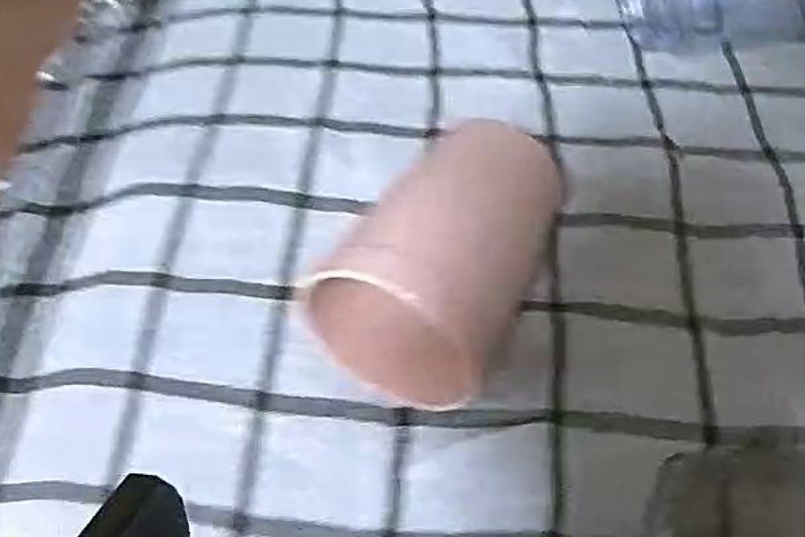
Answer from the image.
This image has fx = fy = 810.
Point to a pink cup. (431,266)
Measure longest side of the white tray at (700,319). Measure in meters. The camera can't see the white tray from here.
